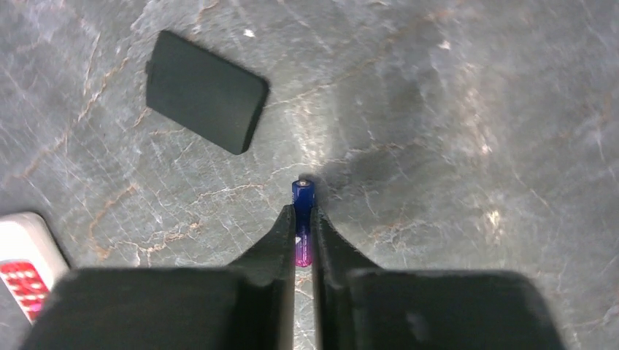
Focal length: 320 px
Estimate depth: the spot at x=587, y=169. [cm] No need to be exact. 11 cm
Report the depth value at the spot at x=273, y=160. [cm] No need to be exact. 15 cm
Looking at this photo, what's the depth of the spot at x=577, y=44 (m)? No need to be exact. 0.10 m
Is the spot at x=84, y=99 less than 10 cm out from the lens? no
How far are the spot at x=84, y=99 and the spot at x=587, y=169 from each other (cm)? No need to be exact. 24 cm
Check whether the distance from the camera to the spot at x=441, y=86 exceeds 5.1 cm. yes
